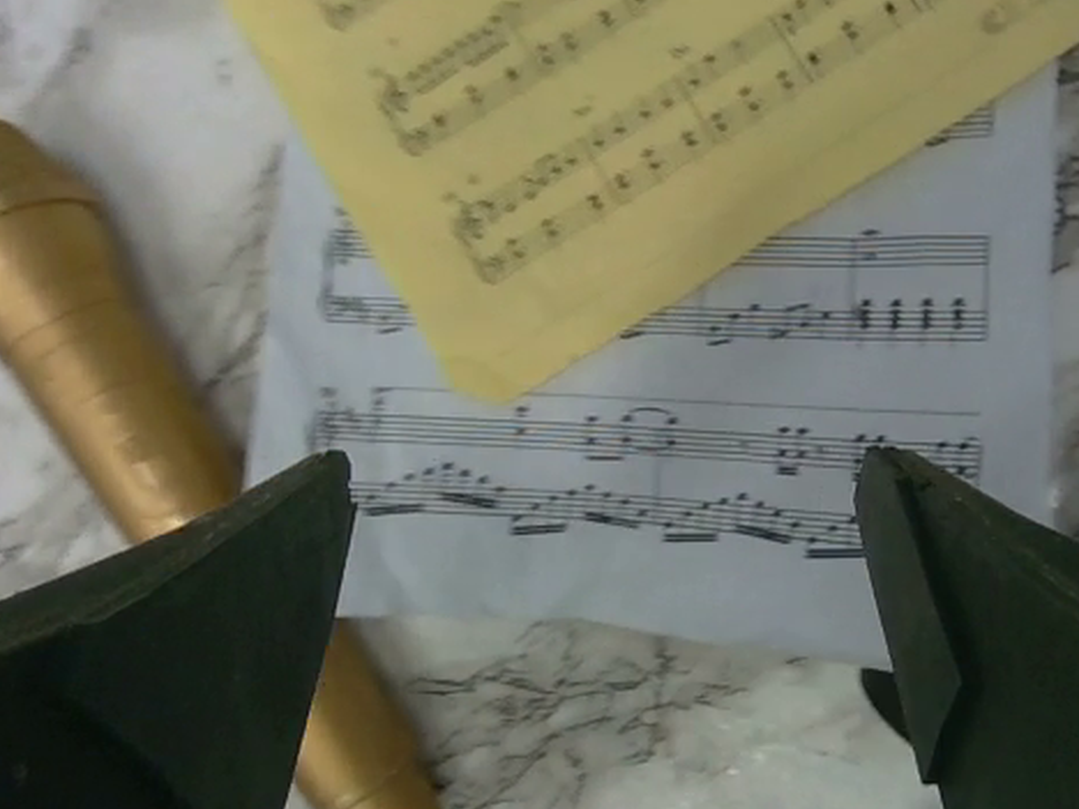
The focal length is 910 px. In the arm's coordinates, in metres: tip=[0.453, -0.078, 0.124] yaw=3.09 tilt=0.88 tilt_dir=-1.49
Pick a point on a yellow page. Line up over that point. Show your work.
Yellow page: at (660, 5)
Going straight down, the gripper lands at: (686, 429)
Error right in the image ≈ -0.005 m
Error up in the image ≈ 0.114 m
Image right, in the arm's axes = (cos(yaw), sin(yaw)) = (cos(3.09), sin(3.09)) = (-0.999, 0.052)
Image up, in the arm's axes = (-sin(yaw), cos(yaw)) = (-0.052, -0.999)
Move = error right × image right + error up × image up = -0.005 × (-0.999, 0.052) + 0.114 × (-0.052, -0.999) = (-0.001, -0.114) m
Target = tip + move = (0.453, -0.078) + (-0.001, -0.114) = (0.452, -0.192) m
Distance to move = √((-0.001)² + (-0.114)²) = 0.114 m
Lined up already (within 0.02 m)? 0.114 ≥ 0.02, so no
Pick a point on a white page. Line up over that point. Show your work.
White page: at (778, 420)
Going straight down, the gripper lands at: (686, 429)
Error right in the image ≈ 0.024 m
Error up in the image ≈ 0.002 m
Image right, in the arm's axes = (cos(yaw), sin(yaw)) = (cos(3.09), sin(3.09)) = (-0.999, 0.052)
Image up, in the arm's axes = (-sin(yaw), cos(yaw)) = (-0.052, -0.999)
Move = error right × image right + error up × image up = 0.024 × (-0.999, 0.052) + 0.002 × (-0.052, -0.999) = (-0.024, -0.001) m
Target = tip + move = (0.453, -0.078) + (-0.024, -0.001) = (0.429, -0.079) m
Distance to move = √((-0.024)² + (-0.001)²) = 0.024 m
Lined up already (within 0.02 m)? 0.024 ≥ 0.02, so no
